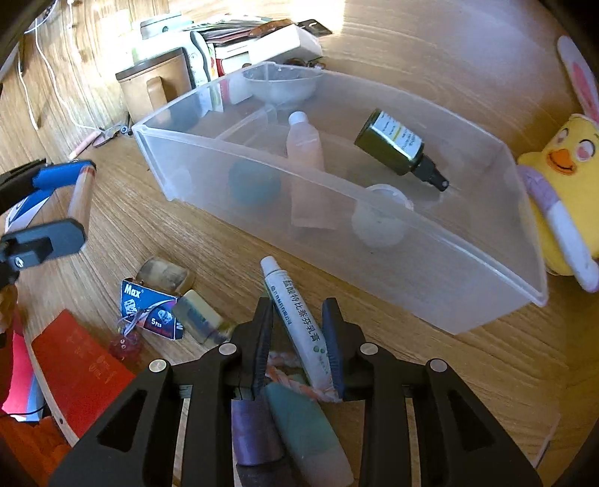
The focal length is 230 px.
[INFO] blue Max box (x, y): (x=148, y=307)
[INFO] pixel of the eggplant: not in view
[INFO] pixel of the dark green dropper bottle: (x=393, y=144)
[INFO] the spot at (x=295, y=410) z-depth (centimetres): 8.9
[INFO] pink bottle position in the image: (x=305, y=146)
